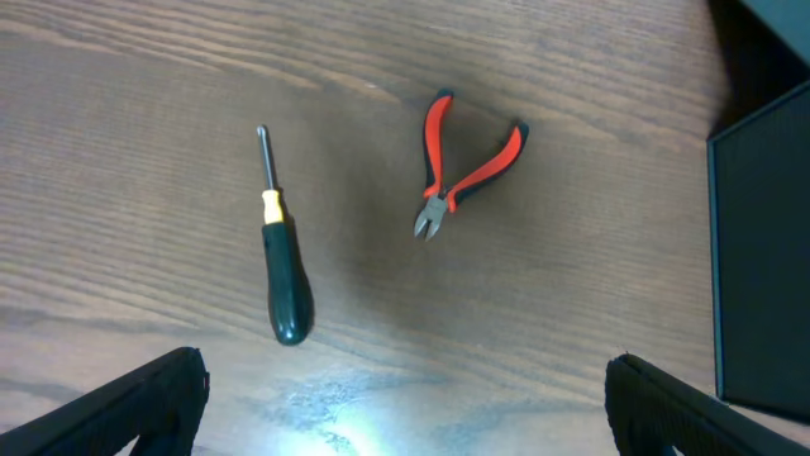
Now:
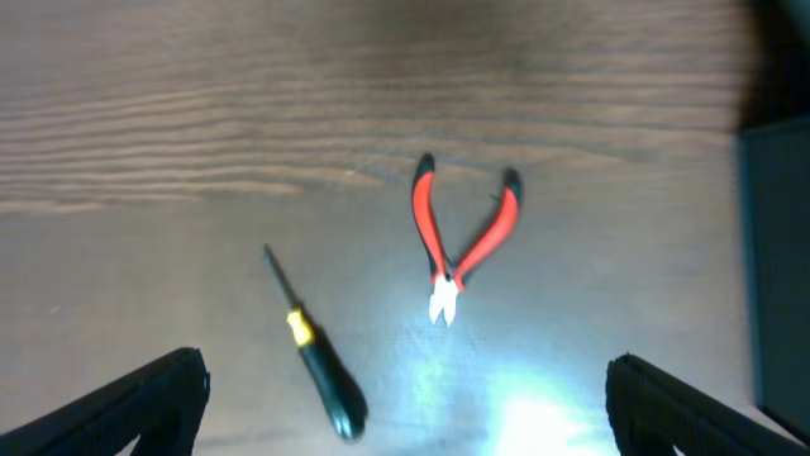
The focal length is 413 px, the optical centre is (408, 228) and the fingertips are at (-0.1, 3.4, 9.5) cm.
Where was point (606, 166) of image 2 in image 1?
[601, 139]
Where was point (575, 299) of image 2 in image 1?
[556, 249]
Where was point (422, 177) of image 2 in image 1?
[439, 100]
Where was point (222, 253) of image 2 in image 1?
[219, 123]
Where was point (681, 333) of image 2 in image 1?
[650, 307]
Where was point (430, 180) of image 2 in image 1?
[447, 105]
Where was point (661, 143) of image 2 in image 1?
[649, 133]
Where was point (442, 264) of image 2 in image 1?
[440, 179]
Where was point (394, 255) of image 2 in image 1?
[392, 168]
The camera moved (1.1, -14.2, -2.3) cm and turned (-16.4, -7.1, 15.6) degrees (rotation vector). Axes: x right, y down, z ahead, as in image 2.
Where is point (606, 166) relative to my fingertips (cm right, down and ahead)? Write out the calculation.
In image 1: (601, 139)
Lens distortion: small
With the camera's turn undone = (601, 139) rotated by (16.4, 7.1, -15.6) degrees = (643, -78)
Parallax in y = -78 − 166 = -244 px
Pixels from centre = -78 − 228 = -306 px
Depth = (focal length × move down − pixels from centre × move ahead) / parallax = (413 × (-14.2) − (-306) × (-2.3)) / (-244) = (-5864.6 − 703.8) / (-244) = -6568.4 / (-244) = 26.9 cm
Right of the camera = (x − centre x) × depth / focal length = (606 − 408) × 26.9 / 413 = 12.9 cm
Down from the camera = (y − centre y) × depth / focal length = (166 − 228) × 26.9 / 413 = -4.0 cm
Offset = (right, down, depth) − fingertips = (12.9, -4.0, 26.9) − (-0.1, 3.4, 9.5) = (13.0, -7.4, 17.4) cm
Would the fingertips close on that exact spot? no
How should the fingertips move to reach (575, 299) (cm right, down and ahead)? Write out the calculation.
In image 1: (556, 249)
Lens distortion: small
With the camera's turn undone = (556, 249) rotated by (16.4, 7.1, -15.6) degrees = (608, 75)
Parallax in y = 75 − 299 = -224 px
Pixels from centre = 75 − 228 = -153 px
Depth = (focal length × move down − pixels from centre × move ahead) / parallax = (413 × (-14.2) − (-153) × (-2.3)) / (-224) = (-5864.6 − 351.9) / (-224) = -6216.5 / (-224) = 27.8 cm
Right of the camera = (x − centre x) × depth / focal length = (575 − 408) × 27.8 / 413 = 11.2 cm
Down from the camera = (y − centre y) × depth / focal length = (299 − 228) × 27.8 / 413 = 4.8 cm
Offset = (right, down, depth) − fingertips = (11.2, 4.8, 27.8) − (-0.1, 3.4, 9.5) = (11.3, 1.4, 18.3) cm
Would the fingertips close on that exact spot? no
